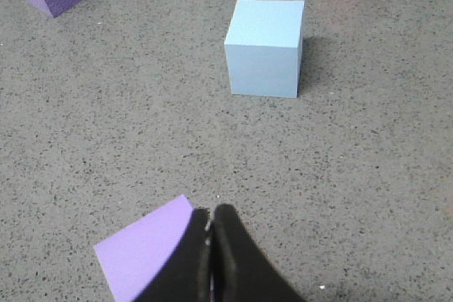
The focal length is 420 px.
distance from camera to the textured blue block located at (262, 41) in mm? Leave out the unit.
=> 334
What's the grasp width for the textured blue block located at (262, 41) in mm? Leave out the unit.
=> 61
